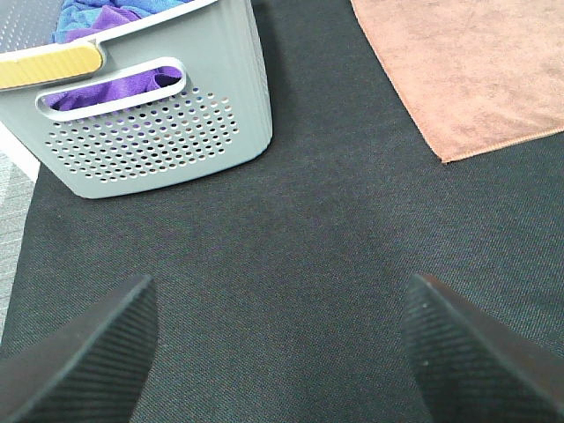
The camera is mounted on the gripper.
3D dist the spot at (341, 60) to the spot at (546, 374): 51.4 cm.
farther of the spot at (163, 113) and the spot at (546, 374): The spot at (163, 113).
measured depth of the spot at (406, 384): 31.8 cm.
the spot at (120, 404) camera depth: 9.6 cm.
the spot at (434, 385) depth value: 10.3 cm.
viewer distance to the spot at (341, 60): 54.6 cm.
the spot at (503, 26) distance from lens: 53.2 cm.
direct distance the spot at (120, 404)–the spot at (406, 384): 27.2 cm.
